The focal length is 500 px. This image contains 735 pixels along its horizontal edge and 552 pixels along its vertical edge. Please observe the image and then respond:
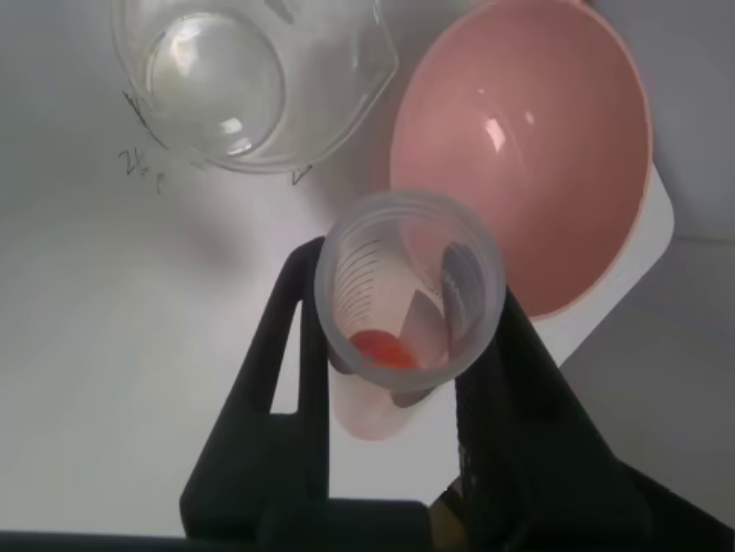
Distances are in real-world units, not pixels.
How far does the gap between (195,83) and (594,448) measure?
22.7 centimetres

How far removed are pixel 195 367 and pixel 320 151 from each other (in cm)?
13.3

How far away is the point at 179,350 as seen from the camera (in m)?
0.25

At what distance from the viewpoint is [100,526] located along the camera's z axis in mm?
254

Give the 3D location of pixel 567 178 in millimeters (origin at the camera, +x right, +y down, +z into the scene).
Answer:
(113, -55, 288)

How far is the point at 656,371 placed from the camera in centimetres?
54.4

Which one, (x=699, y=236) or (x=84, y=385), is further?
(x=699, y=236)

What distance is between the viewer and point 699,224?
0.38 m

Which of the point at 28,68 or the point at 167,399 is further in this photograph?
the point at 167,399

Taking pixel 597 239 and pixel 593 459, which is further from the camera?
pixel 597 239

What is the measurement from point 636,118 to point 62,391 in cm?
31.8

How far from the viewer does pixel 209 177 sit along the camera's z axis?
0.803 feet

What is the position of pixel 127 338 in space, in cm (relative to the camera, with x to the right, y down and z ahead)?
(-12.0, 3.1, 24.3)

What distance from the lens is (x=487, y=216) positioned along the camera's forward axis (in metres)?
0.30

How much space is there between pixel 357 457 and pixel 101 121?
0.23 meters

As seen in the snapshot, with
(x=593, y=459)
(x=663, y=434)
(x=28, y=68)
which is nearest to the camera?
(x=593, y=459)

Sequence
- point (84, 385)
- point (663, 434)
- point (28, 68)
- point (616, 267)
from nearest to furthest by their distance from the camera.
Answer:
point (28, 68) → point (84, 385) → point (616, 267) → point (663, 434)

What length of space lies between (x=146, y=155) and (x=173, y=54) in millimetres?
48

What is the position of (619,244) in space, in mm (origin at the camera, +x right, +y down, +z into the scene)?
(131, -16, 264)

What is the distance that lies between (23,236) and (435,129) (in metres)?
0.21

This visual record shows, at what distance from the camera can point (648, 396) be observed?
592 mm

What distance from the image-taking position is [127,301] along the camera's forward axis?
0.24 metres

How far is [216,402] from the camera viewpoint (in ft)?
0.88
